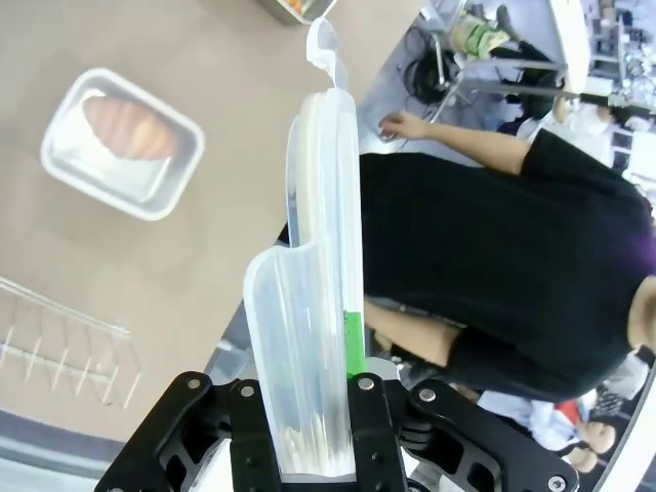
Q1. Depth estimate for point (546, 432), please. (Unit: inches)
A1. It's roughly 66 in from the lens.

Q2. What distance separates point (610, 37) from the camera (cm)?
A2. It's about 301 cm away.

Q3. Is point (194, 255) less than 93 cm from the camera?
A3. yes

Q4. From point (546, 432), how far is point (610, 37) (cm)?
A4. My estimate is 447 cm.

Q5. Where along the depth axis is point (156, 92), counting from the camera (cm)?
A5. 43 cm from the camera.

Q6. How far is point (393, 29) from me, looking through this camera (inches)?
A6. It's 26 in away.

